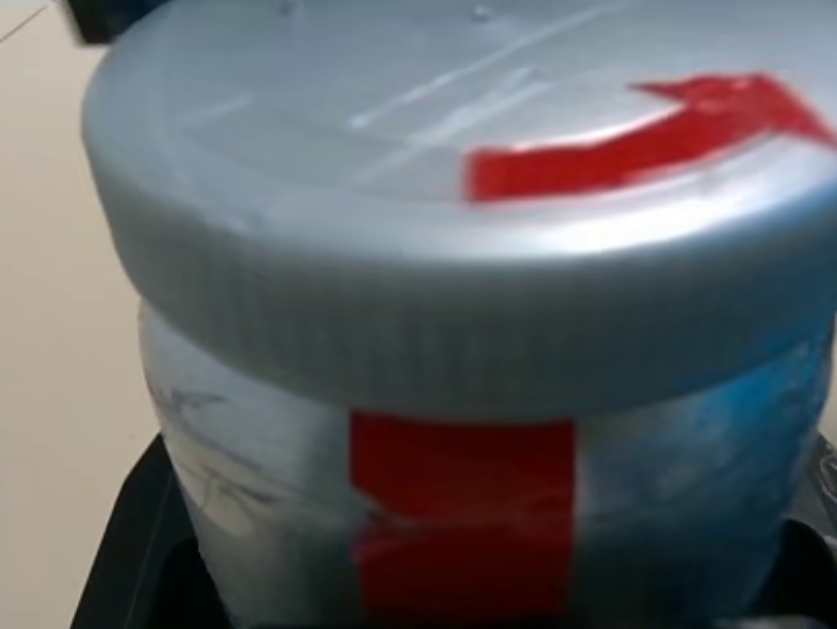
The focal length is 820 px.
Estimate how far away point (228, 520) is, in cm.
7.2
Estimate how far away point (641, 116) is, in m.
0.058
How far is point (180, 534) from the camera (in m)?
0.087
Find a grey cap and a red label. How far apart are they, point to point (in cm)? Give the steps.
Grey cap: at (360, 71), depth ≈ 6.5 cm
Red label: at (466, 520), depth ≈ 6.2 cm
Offset across the image ≈ 3.6 cm
Depth offset = 6.5 - 6.2 = 0.3 cm
Total distance = √(offset across the image² + depth offset²) = √(3.6² + 0.3²) = 3.6 cm
